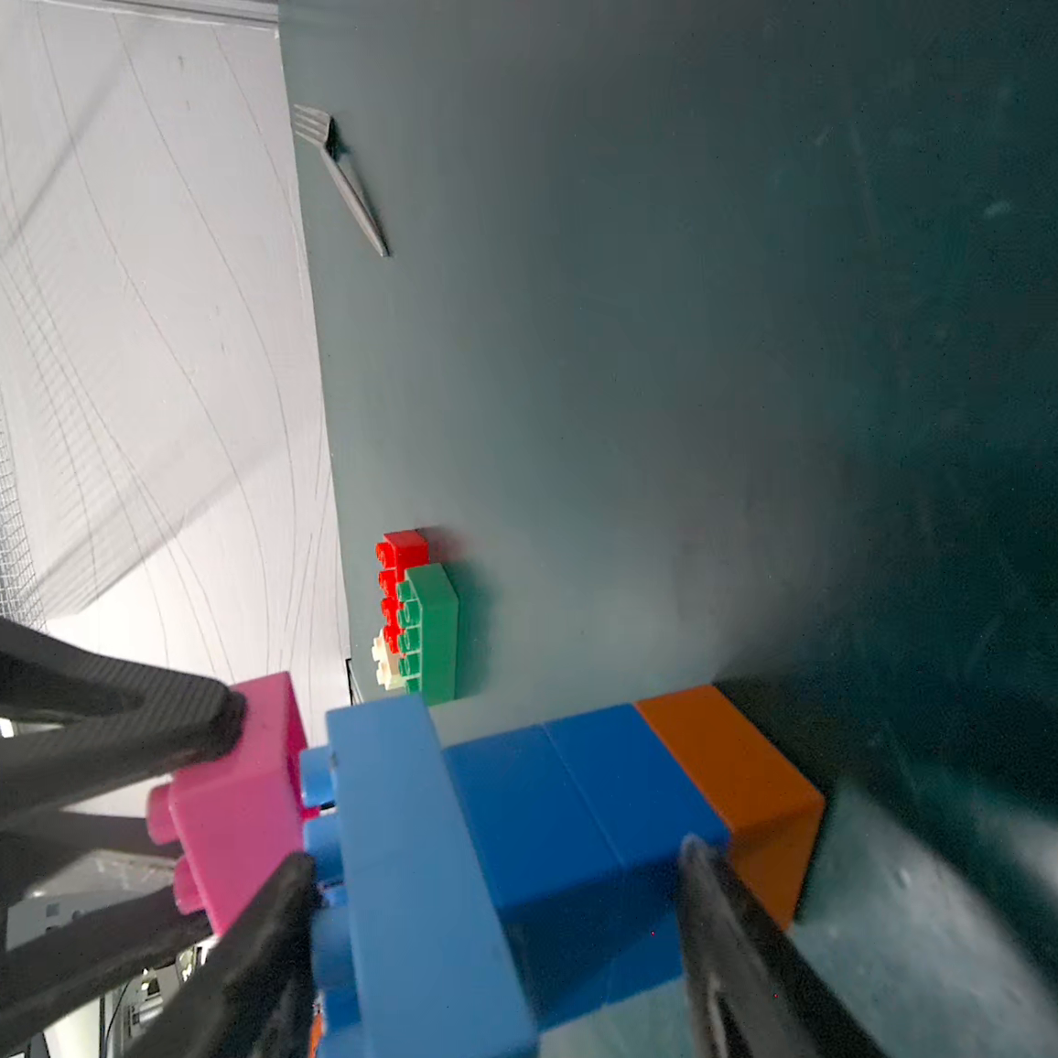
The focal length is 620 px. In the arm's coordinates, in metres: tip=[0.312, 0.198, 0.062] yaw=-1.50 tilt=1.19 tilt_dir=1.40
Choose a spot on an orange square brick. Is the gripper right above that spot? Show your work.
Orange square brick: at (735, 761)
Going straight down, the gripper lands at: (760, 806)
Gap right in the image ~ 0.003 m
Gap up in the image ~ 0.013 m
Image right, in the arm's axes = (cos(yaw), sin(yaw)) = (cos(-1.50), sin(-1.50)) = (0.071, -0.997)
Image up, in the arm's axes = (-sin(yaw), cos(yaw)) = (0.997, 0.071)
Move = gap right * image right + gap up * image up = 0.003 * (0.071, -0.997) + 0.013 * (0.997, 0.071) = (0.013, -0.002) m
Goal = tip + move = (0.312, 0.198) + (0.013, -0.002) = (0.325, 0.196) m
Length of the move = sqrt(0.013**2 + (-0.002)**2) = 0.013 m
Lined up (within 0.02 m)? 0.013 < 0.02, so yes
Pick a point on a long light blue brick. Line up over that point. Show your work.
Long light blue brick: at (401, 855)
Going straight down, the gripper lands at: (760, 806)
Gap right in the image ~ 0.004 m
Gap up in the image ~ 0.014 m (as if seen from straight overhead; perspective puts the point's pixel below the landing spot)
Image right, in the arm's axes = (cos(yaw), sin(yaw)) = (cos(-1.50), sin(-1.50)) = (0.071, -0.997)
Image up, in the arm's axes = (-sin(yaw), cos(yaw)) = (0.997, 0.071)
Move = gap right * image right + gap up * image up = 0.004 * (0.071, -0.997) + 0.014 * (0.997, 0.071) = (0.014, -0.003) m
Goal = tip + move = (0.312, 0.198) + (0.014, -0.003) = (0.326, 0.195) m
Length of the move = sqrt(0.014**2 + (-0.003)**2) = 0.014 m
Lined up before the move (within 0.02 m)? 0.014 < 0.02, so yes
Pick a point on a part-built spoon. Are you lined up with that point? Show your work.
Part-built spoon: at (543, 846)
Going straight down, the gripper lands at: (760, 806)
Gap right in the image ~ 0.005 m (as if seen from straight overhead; perspective puts the point's pixel left of the landing spot)
Gap up in the image ~ 0.009 m (as if seen from straight overhead; perspective puts the point's pixel below the landing spot)
Image right, in the arm's axes = (cos(yaw), sin(yaw)) = (cos(-1.50), sin(-1.50)) = (0.071, -0.997)
Image up, in the arm's axes = (-sin(yaw), cos(yaw)) = (0.997, 0.071)
Move = gap right * image right + gap up * image up = 0.005 * (0.071, -0.997) + 0.009 * (0.997, 0.071) = (0.009, -0.004) m
Goal = tip + move = (0.312, 0.198) + (0.009, -0.004) = (0.321, 0.194) m
Length of the move = sqrt(0.009**2 + (-0.004)**2) = 0.010 m
Lined up (within 0.02 m)? 0.010 < 0.02, so yes
